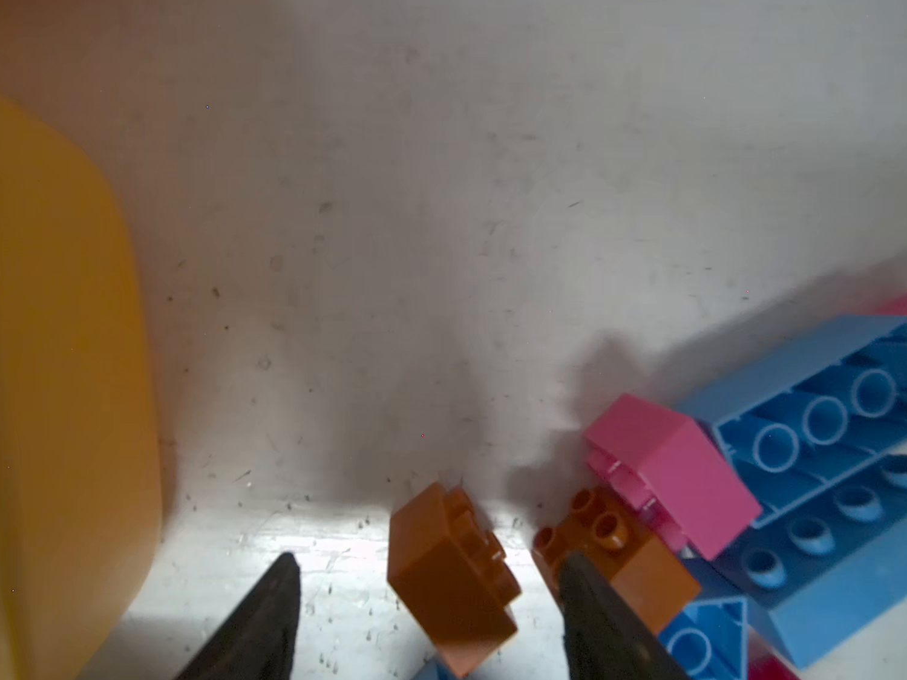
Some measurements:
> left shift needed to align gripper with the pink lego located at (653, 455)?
no
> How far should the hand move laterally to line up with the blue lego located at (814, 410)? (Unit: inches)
4.5 inches to the right
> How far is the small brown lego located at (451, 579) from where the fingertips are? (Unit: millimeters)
roughly 13 millimeters
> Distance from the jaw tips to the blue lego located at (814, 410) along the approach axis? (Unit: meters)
roughly 0.035 meters
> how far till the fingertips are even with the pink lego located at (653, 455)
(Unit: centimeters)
roughly 1.8 centimeters
